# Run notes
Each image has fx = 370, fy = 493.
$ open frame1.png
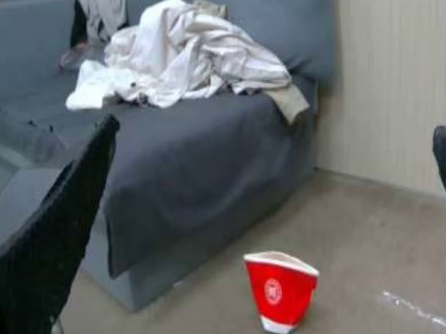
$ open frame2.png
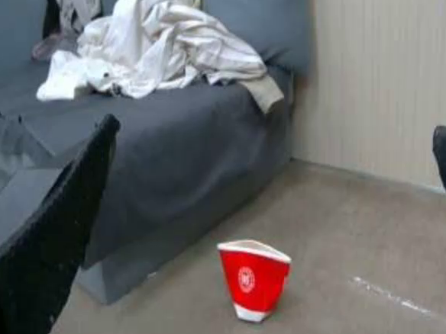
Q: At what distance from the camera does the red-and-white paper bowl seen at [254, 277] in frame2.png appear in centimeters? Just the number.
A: 71.1
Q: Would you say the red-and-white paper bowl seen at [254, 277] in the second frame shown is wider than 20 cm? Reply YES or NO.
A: NO
